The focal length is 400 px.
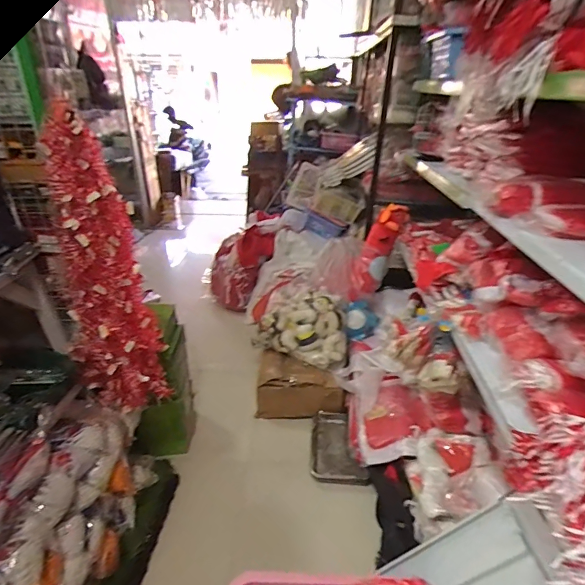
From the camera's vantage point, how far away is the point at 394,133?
2.186m

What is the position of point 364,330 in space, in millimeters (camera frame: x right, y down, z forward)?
(362, 192, 2014)

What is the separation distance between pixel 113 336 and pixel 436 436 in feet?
3.786

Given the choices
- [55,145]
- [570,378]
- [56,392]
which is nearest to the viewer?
[570,378]

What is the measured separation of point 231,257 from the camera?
2.599 m

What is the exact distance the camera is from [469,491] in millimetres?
1121

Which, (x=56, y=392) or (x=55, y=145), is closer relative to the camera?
(x=55, y=145)

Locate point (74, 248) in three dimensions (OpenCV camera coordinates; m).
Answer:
(-0.623, -0.125, 1.135)

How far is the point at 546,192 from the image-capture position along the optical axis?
0.919 metres

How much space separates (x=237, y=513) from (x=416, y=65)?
201.2 centimetres

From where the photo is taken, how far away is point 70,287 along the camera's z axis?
48.97 inches

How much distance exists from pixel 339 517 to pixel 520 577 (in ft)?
2.301

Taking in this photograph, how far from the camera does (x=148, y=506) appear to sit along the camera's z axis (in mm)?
1460

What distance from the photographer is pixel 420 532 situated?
3.945ft

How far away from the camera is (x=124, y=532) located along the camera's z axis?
134.4cm

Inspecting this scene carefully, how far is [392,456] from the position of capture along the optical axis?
1446 mm

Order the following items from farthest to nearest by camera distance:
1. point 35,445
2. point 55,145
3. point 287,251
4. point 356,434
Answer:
point 287,251, point 356,434, point 35,445, point 55,145

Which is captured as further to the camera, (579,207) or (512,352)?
(512,352)

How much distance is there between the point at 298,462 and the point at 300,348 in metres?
0.506

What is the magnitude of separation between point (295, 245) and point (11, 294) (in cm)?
164.4

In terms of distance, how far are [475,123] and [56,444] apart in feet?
5.205

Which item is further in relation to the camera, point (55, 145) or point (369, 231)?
point (369, 231)

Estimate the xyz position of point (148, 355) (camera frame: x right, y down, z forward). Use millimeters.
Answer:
(-496, 215, 1366)
